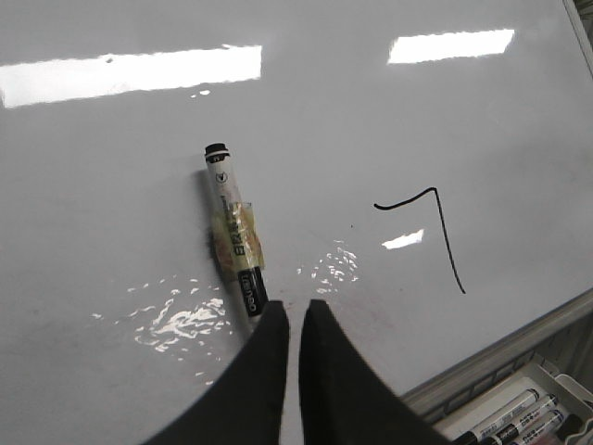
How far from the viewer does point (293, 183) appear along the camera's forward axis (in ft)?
1.08

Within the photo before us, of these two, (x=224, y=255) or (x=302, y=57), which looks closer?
(x=224, y=255)

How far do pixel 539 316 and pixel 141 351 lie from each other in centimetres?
33.8

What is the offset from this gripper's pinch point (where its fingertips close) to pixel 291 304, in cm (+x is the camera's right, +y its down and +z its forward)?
(-0.3, 3.5, 19.5)

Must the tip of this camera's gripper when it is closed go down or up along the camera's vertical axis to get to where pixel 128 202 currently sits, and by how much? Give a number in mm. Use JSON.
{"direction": "up", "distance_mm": 34}

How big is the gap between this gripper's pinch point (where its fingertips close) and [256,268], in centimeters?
15.7

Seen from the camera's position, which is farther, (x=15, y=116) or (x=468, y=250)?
(x=468, y=250)

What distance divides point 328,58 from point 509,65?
0.679ft

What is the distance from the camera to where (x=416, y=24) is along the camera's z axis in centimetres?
40.7

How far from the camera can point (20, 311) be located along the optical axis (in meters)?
0.24

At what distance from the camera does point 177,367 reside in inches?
10.74

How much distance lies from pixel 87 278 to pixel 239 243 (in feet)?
0.28

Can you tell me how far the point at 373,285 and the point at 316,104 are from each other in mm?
143

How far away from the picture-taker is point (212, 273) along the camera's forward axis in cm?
29.0

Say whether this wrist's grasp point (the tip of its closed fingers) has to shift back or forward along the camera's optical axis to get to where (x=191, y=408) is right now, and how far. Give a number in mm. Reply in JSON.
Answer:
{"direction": "back", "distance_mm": 47}

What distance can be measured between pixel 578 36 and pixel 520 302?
0.32 metres

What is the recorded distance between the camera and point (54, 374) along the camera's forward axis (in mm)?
245

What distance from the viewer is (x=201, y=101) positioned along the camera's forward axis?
1.007 feet

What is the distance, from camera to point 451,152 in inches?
15.75

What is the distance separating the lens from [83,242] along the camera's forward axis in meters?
0.26

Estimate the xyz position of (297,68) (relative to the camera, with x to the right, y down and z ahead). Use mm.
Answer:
(1, -103, 346)

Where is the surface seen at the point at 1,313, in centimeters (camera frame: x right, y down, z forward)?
(-15.3, 5.7, 23.8)

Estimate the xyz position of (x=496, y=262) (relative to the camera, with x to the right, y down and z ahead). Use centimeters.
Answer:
(17.3, 5.1, 39.9)

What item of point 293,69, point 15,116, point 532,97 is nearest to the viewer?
point 15,116

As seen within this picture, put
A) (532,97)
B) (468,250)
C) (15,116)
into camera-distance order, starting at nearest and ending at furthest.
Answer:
(15,116), (468,250), (532,97)

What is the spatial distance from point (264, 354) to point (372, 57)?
0.34 m

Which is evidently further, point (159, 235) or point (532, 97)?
point (532, 97)
